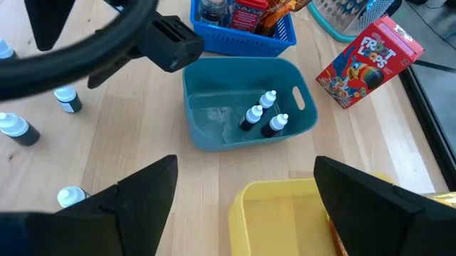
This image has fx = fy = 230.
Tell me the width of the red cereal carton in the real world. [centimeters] 7.0 centimetres
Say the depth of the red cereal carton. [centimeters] 31.0 centimetres
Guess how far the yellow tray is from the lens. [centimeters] 27.7 centimetres
